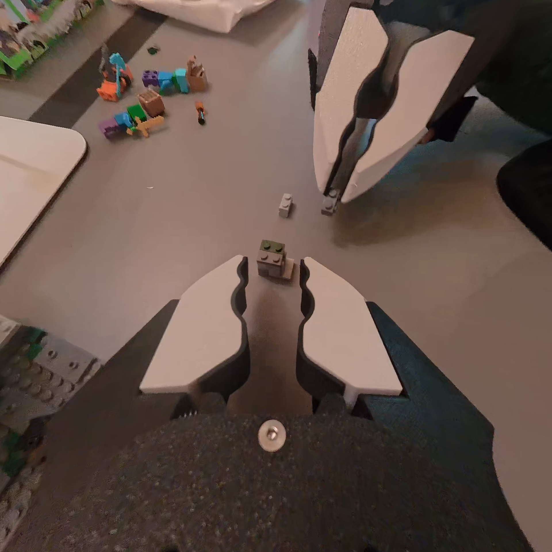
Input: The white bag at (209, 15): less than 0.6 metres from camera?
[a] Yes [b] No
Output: [a] Yes
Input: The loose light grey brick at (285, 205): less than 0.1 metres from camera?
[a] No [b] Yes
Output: [a] No
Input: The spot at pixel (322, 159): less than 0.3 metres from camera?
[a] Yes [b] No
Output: [a] Yes
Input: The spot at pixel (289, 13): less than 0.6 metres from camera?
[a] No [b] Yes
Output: [b] Yes
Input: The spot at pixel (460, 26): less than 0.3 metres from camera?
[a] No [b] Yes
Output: [b] Yes
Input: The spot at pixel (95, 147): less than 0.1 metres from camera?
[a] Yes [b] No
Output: [b] No
